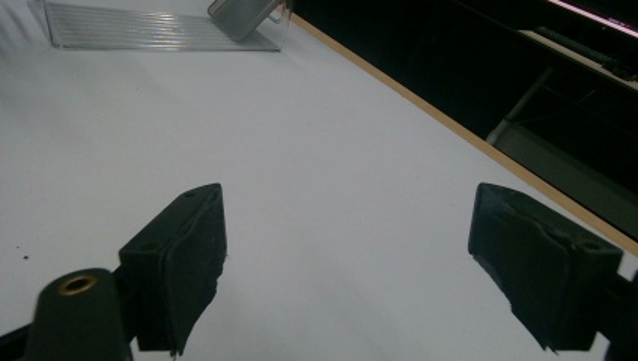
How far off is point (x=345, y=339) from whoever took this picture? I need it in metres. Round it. 0.18 metres
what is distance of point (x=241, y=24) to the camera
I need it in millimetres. 415 millimetres
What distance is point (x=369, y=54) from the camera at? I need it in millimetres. 1557 millimetres
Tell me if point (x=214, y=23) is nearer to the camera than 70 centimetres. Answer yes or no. yes
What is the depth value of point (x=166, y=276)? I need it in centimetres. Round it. 6 centimetres
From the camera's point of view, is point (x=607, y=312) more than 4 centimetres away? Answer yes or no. yes
